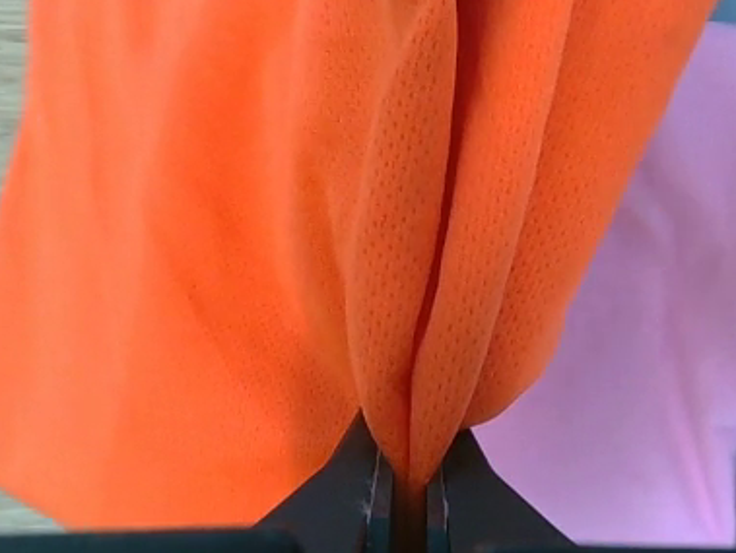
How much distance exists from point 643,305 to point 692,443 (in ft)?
0.17

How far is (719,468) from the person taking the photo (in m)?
0.25

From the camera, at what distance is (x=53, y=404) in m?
0.21

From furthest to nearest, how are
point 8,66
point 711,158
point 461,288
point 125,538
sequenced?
point 8,66
point 711,158
point 461,288
point 125,538

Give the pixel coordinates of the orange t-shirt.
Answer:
(292, 214)

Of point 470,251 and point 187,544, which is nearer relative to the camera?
point 187,544

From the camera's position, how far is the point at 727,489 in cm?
25.1

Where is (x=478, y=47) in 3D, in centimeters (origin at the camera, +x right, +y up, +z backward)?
(1.5, 3.0, -10.1)

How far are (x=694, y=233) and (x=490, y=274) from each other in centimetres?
17.0

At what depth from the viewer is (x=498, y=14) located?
0.10 meters

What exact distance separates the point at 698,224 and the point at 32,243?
0.20m

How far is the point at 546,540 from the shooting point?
7.9 cm

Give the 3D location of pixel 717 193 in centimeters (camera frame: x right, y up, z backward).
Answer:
(11.1, 2.6, -23.4)

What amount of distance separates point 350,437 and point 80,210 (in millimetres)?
122

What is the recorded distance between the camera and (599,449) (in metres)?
0.25

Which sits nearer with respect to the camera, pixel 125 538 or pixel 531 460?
pixel 125 538

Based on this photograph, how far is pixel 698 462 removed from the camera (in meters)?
0.25

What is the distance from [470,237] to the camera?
0.10 metres
